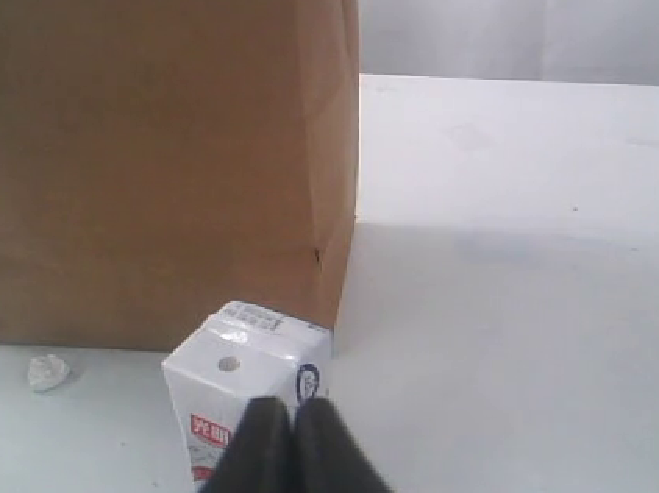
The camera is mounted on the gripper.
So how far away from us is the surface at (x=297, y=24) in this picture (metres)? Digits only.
0.277

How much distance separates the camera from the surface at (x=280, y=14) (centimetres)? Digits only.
27.3

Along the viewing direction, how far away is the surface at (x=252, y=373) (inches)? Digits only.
10.2

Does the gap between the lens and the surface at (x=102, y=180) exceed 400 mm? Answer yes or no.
No.

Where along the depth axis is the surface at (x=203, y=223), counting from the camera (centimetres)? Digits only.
33.7

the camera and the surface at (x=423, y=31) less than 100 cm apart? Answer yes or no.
Yes.

